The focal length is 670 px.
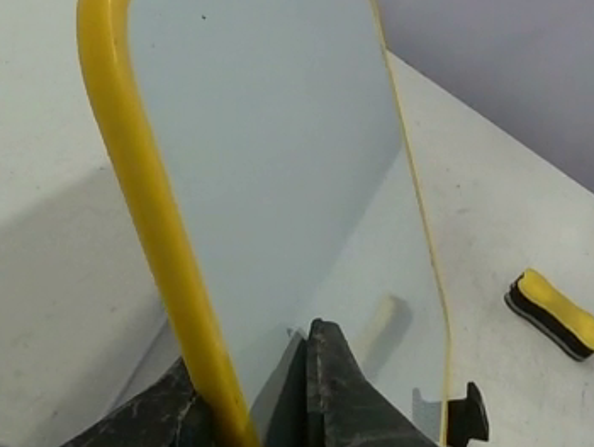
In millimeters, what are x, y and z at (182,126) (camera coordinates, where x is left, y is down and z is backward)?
(16, -14, -95)

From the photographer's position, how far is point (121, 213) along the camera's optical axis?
0.359 metres

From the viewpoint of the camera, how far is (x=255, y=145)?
0.125 meters

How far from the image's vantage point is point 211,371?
0.314ft

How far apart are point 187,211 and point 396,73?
0.637 meters

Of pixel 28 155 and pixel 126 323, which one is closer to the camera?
pixel 126 323

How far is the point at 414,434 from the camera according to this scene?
3.22 inches

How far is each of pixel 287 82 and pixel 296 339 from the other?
6.0 centimetres

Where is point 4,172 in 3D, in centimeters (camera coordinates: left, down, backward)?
(15.0, -2.6, -34.1)

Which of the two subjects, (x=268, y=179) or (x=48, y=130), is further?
(x=48, y=130)

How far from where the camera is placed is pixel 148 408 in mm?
92

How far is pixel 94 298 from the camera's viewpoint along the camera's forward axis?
1.011 feet

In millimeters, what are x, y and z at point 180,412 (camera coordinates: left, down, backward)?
(16, 26, -90)

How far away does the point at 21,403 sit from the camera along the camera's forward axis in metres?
0.253

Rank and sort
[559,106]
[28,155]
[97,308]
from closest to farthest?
[97,308], [28,155], [559,106]

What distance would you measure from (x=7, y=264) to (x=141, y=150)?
0.799 feet

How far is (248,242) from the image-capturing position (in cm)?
11.3

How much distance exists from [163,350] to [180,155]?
226mm

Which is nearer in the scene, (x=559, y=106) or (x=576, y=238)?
(x=576, y=238)

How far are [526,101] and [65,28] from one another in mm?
518

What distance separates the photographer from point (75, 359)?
0.280 meters

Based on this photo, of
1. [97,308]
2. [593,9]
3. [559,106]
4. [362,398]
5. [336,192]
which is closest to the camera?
[362,398]

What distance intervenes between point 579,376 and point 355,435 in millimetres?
424
